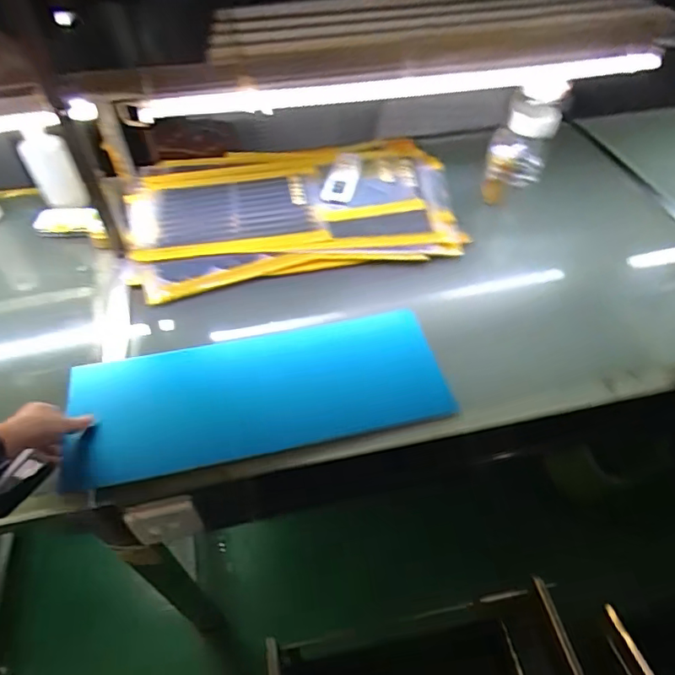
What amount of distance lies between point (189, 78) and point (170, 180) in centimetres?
34.7

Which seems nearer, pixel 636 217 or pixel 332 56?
pixel 332 56

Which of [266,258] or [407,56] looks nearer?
[407,56]

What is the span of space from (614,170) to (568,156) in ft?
0.43

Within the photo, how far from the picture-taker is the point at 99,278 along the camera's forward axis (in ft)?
3.12

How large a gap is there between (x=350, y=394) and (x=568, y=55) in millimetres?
669

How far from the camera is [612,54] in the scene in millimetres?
878

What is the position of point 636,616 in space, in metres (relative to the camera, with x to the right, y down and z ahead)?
(0.604, 0.563, 1.022)

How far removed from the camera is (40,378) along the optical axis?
1071 mm

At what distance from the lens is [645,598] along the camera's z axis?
1026 millimetres

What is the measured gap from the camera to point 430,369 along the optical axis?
818 millimetres

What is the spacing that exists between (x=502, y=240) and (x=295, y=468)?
0.75 metres

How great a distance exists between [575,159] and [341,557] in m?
1.12

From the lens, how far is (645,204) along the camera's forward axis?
1.19 meters

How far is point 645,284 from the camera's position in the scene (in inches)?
50.14

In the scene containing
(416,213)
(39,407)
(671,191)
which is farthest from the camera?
(671,191)

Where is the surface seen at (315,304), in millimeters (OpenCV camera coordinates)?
(-52, -77, 1168)

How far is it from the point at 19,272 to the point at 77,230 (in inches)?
7.46

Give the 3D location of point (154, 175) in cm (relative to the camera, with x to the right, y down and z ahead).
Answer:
(-37.1, -33.0, 102.8)

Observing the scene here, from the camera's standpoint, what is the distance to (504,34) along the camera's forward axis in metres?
0.80

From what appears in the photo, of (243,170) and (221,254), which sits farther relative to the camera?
(243,170)

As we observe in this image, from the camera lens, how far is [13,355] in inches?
40.86

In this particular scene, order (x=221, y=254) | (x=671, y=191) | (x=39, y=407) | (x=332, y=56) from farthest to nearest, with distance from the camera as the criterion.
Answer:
(x=671, y=191)
(x=221, y=254)
(x=332, y=56)
(x=39, y=407)
